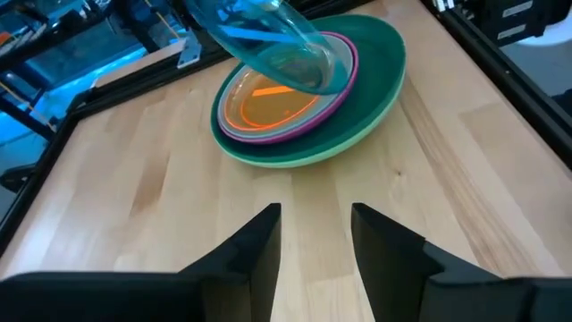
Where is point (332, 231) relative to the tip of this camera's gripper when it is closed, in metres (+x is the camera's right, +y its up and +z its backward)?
(0.031, -0.045, -0.167)

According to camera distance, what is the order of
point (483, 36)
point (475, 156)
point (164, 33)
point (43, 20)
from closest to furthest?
point (475, 156)
point (483, 36)
point (43, 20)
point (164, 33)

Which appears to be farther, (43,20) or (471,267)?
(43,20)

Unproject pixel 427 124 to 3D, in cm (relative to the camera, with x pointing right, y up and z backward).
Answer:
(14.9, 4.2, -30.8)

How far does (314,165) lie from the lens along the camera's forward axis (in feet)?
1.082

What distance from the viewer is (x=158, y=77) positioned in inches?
22.83

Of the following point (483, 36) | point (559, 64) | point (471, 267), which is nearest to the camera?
point (471, 267)

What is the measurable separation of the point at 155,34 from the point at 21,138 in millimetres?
2009

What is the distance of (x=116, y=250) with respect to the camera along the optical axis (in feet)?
1.195

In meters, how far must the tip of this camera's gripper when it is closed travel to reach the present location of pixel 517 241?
0.201

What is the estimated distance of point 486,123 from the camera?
0.284 m

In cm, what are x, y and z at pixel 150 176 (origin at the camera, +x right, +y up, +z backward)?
(-20.5, -1.9, -42.8)

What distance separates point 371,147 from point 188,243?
23.3 cm

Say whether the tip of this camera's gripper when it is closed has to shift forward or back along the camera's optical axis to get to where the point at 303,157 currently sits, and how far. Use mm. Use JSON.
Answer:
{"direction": "forward", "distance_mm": 178}

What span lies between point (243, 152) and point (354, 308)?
0.628ft

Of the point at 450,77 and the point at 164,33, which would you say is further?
the point at 164,33

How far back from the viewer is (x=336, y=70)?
31.2 centimetres

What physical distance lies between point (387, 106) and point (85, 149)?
0.556 metres

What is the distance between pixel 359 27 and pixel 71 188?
524 mm

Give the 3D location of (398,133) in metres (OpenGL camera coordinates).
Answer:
(0.120, 0.033, -0.315)

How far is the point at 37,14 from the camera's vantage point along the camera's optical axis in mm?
1877

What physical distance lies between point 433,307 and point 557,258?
0.735 ft

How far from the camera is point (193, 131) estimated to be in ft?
1.494

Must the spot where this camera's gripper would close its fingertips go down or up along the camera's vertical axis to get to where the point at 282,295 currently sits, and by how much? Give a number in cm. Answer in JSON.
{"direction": "down", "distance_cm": 9.8}

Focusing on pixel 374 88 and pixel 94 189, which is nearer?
pixel 374 88

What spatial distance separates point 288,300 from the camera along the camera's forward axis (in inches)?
9.98

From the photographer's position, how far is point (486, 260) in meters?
0.218
